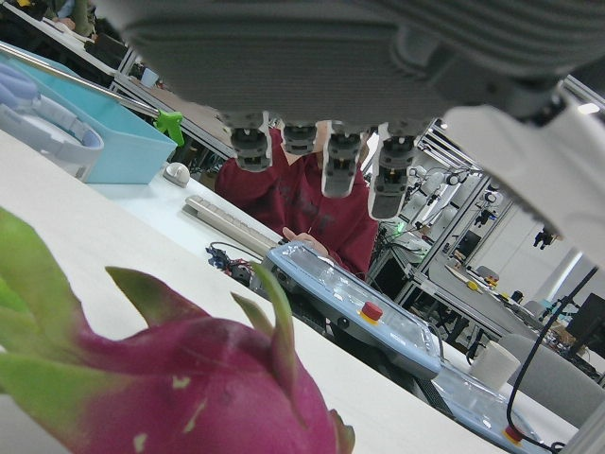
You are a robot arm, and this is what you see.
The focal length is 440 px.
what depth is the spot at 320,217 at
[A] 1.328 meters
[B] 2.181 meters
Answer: [A] 1.328 meters
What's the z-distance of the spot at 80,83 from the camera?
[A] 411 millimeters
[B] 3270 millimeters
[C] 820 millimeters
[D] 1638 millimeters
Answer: [C] 820 millimeters
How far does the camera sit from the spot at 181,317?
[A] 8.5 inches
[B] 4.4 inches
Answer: [A] 8.5 inches
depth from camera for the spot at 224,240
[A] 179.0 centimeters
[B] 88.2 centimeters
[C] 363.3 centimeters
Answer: [B] 88.2 centimeters
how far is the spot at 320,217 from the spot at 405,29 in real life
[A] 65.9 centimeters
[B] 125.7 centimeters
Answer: [B] 125.7 centimeters
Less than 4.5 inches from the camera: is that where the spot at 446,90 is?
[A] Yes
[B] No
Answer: [A] Yes
